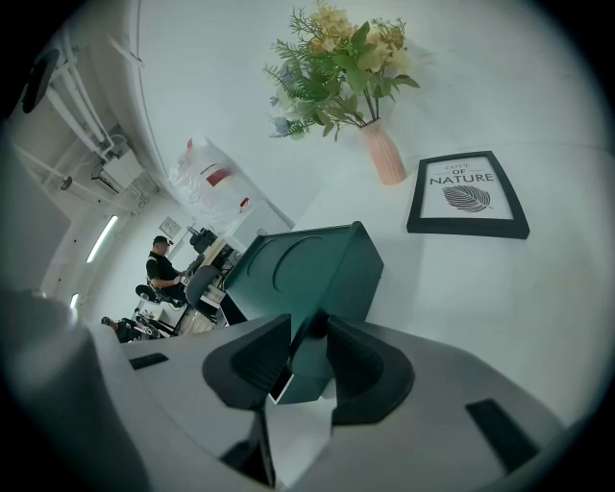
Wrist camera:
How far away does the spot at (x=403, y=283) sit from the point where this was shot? The spot at (x=403, y=283) sits about 14 centimetres away.
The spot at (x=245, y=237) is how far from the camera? Close to 73 centimetres.
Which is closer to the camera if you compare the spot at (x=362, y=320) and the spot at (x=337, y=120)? That would be the spot at (x=362, y=320).
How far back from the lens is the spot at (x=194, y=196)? 62 centimetres or so.
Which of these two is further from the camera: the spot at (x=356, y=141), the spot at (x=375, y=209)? The spot at (x=356, y=141), I'd say.
